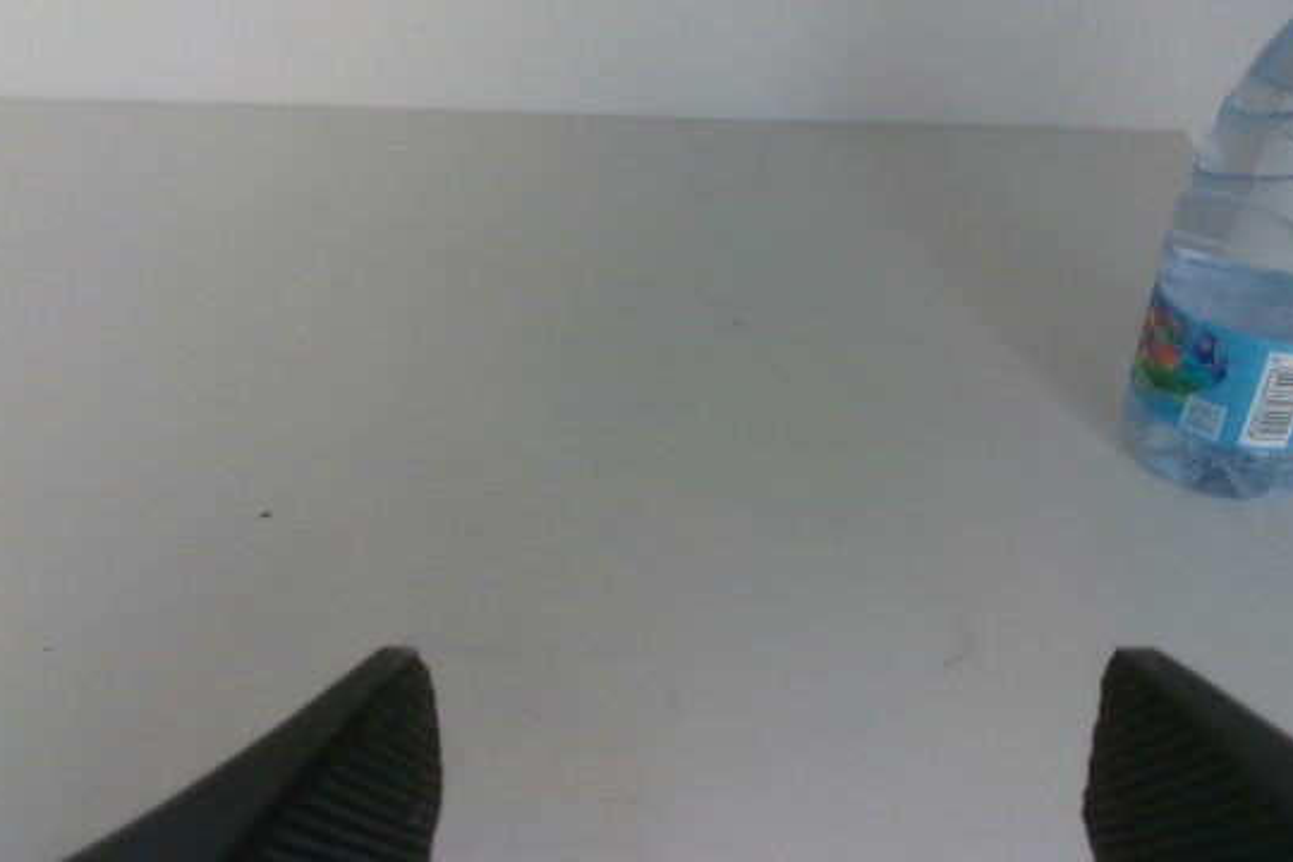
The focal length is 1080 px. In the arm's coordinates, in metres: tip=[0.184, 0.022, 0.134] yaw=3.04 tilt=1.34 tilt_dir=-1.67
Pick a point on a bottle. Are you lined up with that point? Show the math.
Bottle: pixel (1284, 252)
Where the gripper would land if lowered straight down: below the image
Gap right in the image ≈ 0.147 m
Gap up in the image ≈ 0.191 m
Image right, in the arm's axes = (cos(yaw), sin(yaw)) = (cos(3.04), sin(3.04)) = (-0.995, 0.101)
Image up, in the arm's axes = (-sin(yaw), cos(yaw)) = (-0.101, -0.995)
Move = gap right · image right + gap up · image up = 0.147 · (-0.995, 0.101) + 0.191 · (-0.101, -0.995) = (-0.166, -0.175) m
Goal = tip + move = (0.184, 0.022) + (-0.166, -0.175) = (0.018, -0.153) m
Length of the move = √((-0.166)² + (-0.175)²) = 0.241 m
Lined up (within 0.02 m)? 0.241 ≥ 0.02, so no
